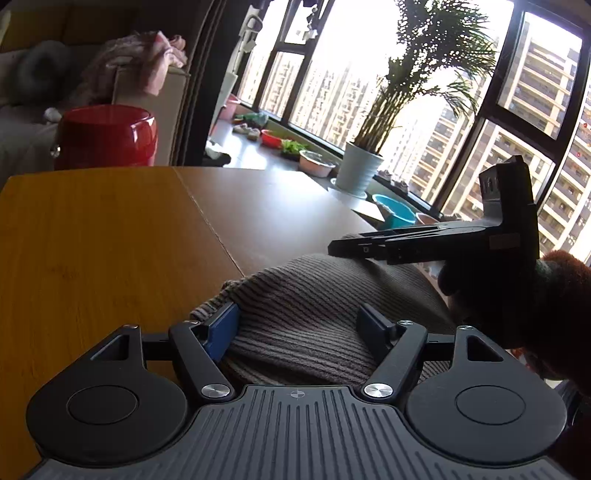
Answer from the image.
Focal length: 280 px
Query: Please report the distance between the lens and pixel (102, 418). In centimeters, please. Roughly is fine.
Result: 4 centimeters
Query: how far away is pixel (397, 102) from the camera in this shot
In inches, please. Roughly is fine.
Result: 69 inches
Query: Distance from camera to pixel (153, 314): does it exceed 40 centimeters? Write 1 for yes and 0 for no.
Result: 0
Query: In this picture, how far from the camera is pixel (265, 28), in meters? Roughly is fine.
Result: 2.99 meters
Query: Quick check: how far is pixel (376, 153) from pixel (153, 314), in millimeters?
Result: 2053 millimeters
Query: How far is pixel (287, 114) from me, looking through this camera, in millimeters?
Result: 2962 millimeters
